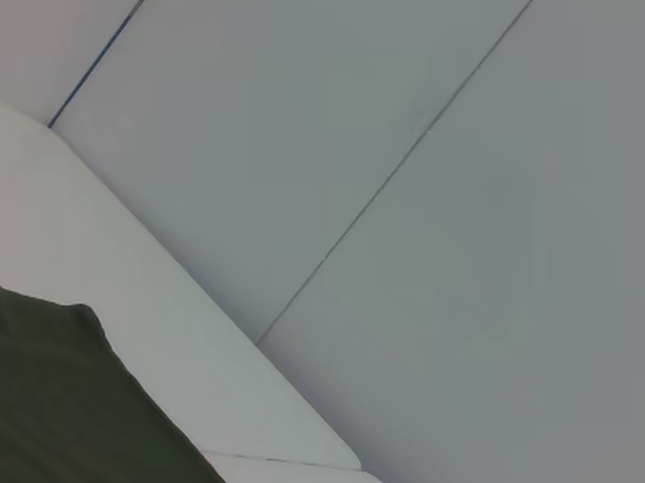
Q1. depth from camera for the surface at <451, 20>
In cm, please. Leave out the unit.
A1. 100.1

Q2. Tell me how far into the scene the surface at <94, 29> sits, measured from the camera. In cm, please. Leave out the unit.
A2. 114.4

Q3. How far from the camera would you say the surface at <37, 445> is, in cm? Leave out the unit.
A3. 49.9

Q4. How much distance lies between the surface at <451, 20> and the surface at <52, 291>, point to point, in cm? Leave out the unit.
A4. 50.7

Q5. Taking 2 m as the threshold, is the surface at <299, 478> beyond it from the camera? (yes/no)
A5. No.

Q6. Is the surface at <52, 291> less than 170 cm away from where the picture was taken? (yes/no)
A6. Yes.

